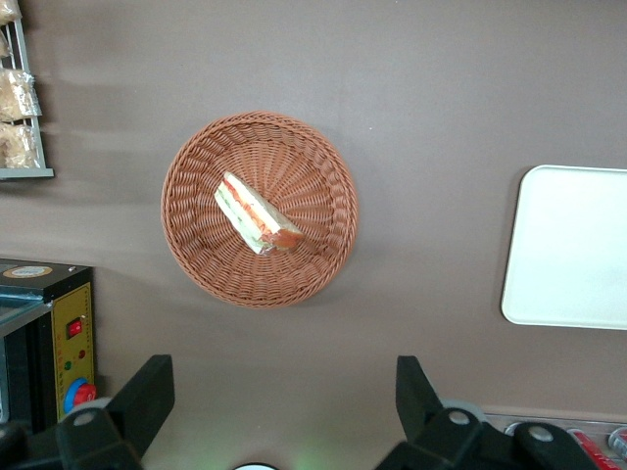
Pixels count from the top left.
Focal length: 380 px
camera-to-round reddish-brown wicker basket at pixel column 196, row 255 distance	60.4 centimetres.
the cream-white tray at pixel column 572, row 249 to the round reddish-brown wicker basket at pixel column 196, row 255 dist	61.0 centimetres.
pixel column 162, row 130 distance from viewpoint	59.4 centimetres.
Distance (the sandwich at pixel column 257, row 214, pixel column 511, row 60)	44.3 centimetres.
